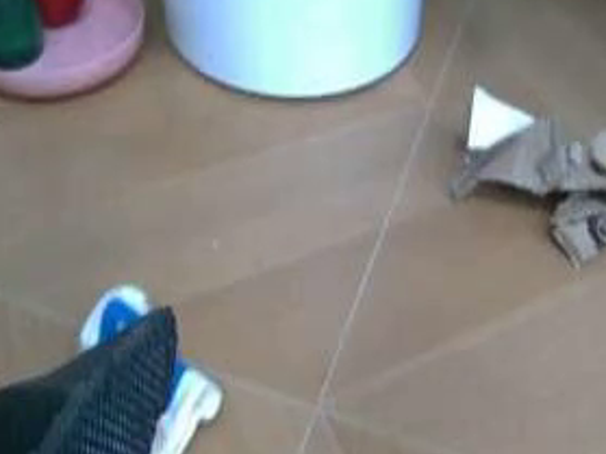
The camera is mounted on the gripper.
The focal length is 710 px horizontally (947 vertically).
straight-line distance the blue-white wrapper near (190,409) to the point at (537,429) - 28.9 cm
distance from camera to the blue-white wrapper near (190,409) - 55.7 cm
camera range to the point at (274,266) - 69.9 cm
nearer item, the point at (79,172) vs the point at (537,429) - The point at (537,429)
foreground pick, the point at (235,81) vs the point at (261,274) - The point at (261,274)
